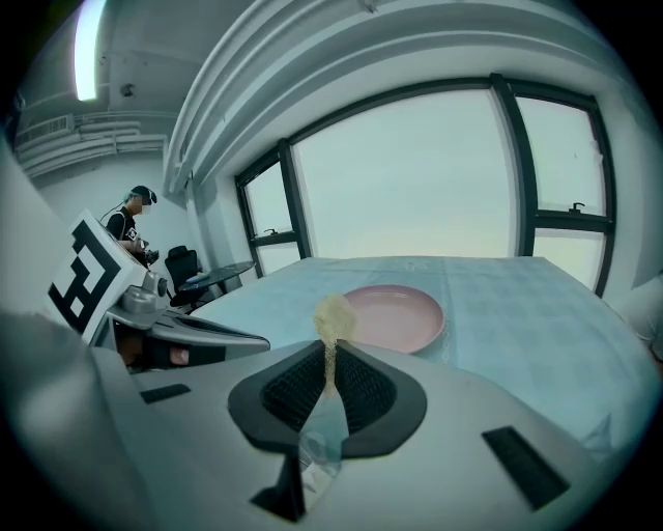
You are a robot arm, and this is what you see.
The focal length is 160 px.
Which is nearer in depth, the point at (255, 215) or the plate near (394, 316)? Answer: The plate near (394, 316), it seems.
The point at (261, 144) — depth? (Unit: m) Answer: The depth is 1.139 meters.
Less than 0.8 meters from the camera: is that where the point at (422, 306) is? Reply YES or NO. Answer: YES
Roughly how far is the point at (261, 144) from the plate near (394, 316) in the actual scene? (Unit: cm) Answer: ~163.4 centimeters
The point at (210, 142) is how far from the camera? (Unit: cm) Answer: Depth: 103.9 centimeters.
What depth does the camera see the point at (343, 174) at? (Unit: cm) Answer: Estimated at 109.4 centimeters.
